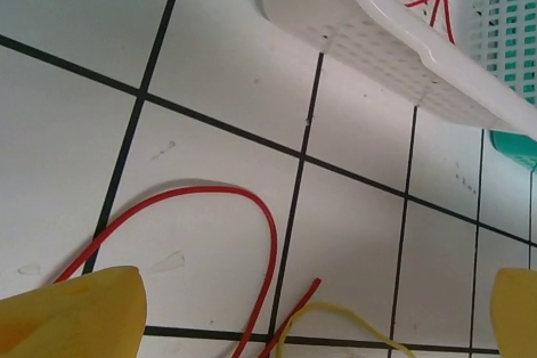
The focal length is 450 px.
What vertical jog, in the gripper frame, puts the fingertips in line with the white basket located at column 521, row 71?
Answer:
The gripper should go 4.5 cm down.
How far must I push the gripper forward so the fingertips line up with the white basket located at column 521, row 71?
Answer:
26.2 cm more.
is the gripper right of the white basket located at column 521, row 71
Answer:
no
